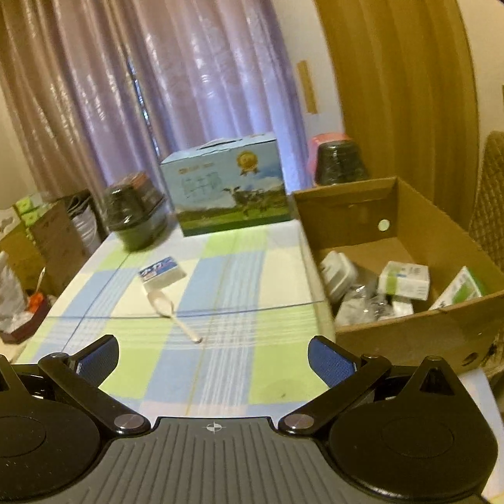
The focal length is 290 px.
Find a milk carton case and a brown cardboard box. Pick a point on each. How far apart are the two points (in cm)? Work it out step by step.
Milk carton case: at (221, 184), depth ≈ 65.2 cm
Brown cardboard box: at (340, 217), depth ≈ 50.3 cm
Gap in the image plane ≈ 23.9 cm
Depth gap = 65.2 − 50.3 = 14.9 cm
Straight-line distance = √(gap in the image plane² + depth gap²) = √(23.9² + 14.9²) = 28.2 cm
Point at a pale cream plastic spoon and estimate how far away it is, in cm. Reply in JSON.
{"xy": [161, 303], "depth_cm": 53.3}
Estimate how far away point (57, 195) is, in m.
1.88
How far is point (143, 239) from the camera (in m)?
0.75
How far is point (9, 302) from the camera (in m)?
1.10
